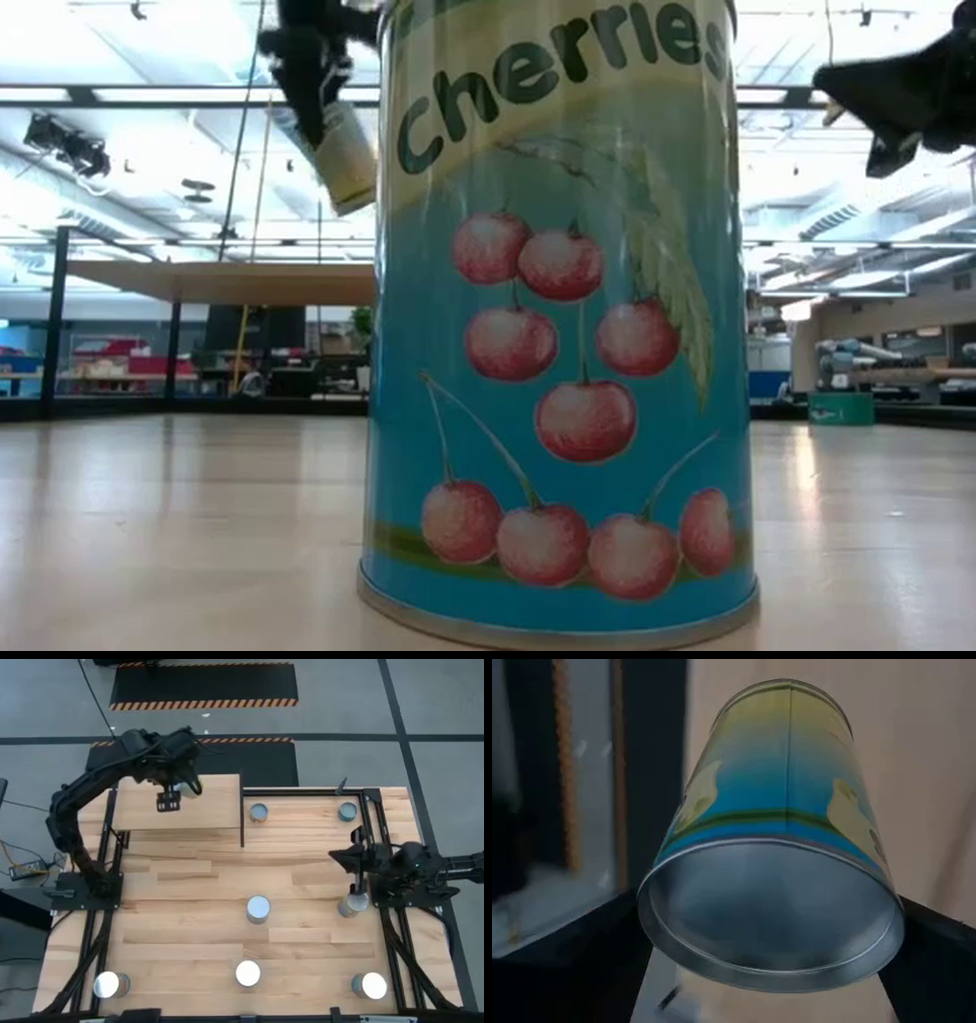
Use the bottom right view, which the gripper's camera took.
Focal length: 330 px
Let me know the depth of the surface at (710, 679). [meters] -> The depth is 0.241 meters.
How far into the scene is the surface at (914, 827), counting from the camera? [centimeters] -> About 33.9 centimeters.
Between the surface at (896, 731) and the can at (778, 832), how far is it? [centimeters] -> Looks like 31.1 centimeters.
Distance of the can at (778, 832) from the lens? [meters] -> Looks like 0.075 meters.
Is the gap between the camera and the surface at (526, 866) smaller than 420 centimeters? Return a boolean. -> True
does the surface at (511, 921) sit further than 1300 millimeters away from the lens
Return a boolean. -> True
